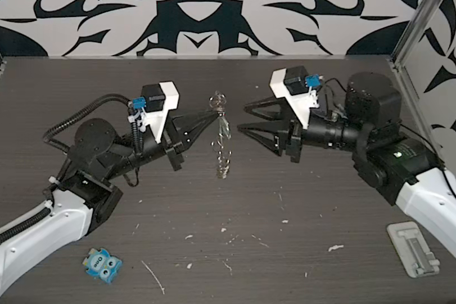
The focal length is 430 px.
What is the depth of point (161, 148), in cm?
65.4
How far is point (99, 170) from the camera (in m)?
0.601
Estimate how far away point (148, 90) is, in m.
0.601
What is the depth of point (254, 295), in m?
0.829
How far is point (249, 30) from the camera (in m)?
1.211
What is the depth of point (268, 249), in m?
0.887
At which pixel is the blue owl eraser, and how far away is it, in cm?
(100, 263), 85.0 cm
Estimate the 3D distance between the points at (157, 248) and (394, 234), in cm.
49.9
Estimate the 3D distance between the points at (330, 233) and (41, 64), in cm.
89.2
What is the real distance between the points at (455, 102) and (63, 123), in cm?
94.6
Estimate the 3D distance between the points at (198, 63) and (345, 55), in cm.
44.2
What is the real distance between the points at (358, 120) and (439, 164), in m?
0.110
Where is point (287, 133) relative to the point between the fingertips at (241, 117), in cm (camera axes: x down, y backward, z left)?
1.9, 7.3, -5.7
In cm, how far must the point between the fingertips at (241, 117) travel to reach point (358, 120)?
18.0
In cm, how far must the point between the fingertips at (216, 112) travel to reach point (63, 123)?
26.6
